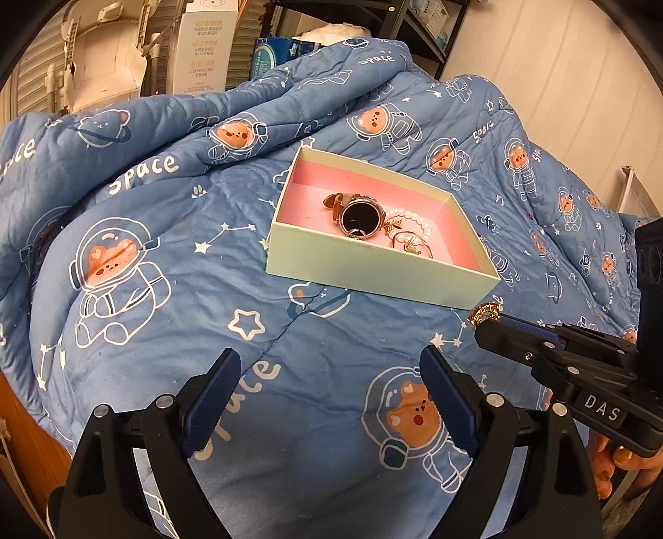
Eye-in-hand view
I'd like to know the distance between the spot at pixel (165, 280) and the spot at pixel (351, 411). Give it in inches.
5.8 in.
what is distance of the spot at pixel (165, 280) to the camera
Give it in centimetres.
14.5 cm.
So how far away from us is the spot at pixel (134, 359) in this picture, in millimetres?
107 mm.
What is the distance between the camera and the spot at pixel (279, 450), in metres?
0.108 m.
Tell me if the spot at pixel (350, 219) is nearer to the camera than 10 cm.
No.
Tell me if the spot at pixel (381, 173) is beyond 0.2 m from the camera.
Yes.
